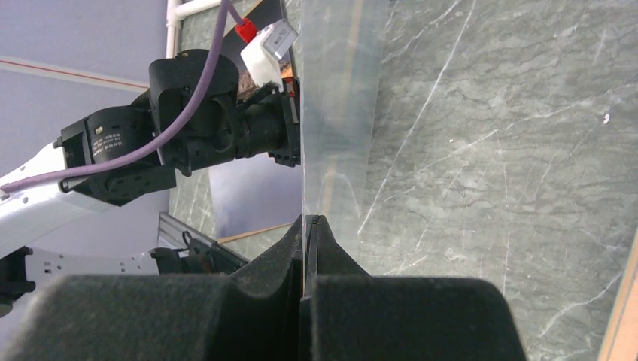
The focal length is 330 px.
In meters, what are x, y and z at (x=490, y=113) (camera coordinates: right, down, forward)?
(0.168, -0.067, 0.329)

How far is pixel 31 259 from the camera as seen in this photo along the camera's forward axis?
40.3 centimetres

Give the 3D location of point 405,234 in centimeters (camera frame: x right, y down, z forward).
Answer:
(9.7, 6.6, 39.2)

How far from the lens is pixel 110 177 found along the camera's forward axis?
281 millimetres

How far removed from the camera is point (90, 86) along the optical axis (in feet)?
2.329

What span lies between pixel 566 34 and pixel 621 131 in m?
0.096

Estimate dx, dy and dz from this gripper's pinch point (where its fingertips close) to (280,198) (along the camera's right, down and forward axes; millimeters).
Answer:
(-69, 13, 397)

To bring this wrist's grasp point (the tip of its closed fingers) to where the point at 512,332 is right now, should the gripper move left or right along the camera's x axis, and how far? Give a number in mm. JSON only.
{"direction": "right", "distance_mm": 23}

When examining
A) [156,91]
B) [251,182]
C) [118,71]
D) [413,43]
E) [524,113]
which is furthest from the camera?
[118,71]

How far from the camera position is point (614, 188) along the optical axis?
265mm

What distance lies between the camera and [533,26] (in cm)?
30.3

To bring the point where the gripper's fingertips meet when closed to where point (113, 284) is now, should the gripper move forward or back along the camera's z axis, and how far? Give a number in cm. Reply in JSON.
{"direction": "back", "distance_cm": 11.6}

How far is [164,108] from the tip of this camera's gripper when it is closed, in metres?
0.189

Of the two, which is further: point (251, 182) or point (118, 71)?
point (118, 71)

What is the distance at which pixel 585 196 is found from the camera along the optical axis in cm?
27.7

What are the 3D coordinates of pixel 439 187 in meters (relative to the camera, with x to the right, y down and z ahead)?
(0.128, 0.010, 0.364)

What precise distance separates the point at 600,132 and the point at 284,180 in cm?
40.2

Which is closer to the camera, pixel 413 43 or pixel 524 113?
pixel 524 113

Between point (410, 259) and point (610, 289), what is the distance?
18.1 cm

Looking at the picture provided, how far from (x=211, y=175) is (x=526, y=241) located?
23.40 inches

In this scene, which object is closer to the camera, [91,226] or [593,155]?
[593,155]

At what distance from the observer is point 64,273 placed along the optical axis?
16.78 inches

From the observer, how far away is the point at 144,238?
2.851 feet

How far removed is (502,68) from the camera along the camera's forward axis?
0.321 meters

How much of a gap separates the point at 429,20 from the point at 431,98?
89 millimetres

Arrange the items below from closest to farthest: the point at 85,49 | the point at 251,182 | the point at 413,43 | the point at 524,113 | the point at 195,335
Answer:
the point at 195,335 → the point at 524,113 → the point at 413,43 → the point at 251,182 → the point at 85,49

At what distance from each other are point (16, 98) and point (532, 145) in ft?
2.840
